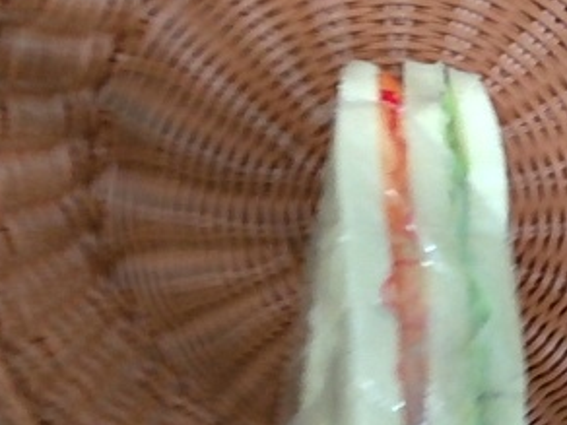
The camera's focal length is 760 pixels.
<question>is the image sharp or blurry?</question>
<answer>It's blurry, with noticeable smearing on the left side.</answer>
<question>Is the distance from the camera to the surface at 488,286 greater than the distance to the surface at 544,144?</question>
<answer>no</answer>
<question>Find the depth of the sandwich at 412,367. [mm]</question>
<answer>approximately 175 mm</answer>
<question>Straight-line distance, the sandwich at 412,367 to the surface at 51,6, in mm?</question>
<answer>approximately 161 mm</answer>
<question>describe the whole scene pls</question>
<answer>A sandwich in clear wrap sits on the right side of a brown woven basket, running off the bottom of the frame. Its white bread has one red-orange filling layer and one green one. The rest of the view is the basket's weave, with nothing else in it.</answer>
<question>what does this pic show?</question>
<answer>A plastic-wrapped white-bread sandwich with red-orange and green fillings in a brown woven basket.</answer>
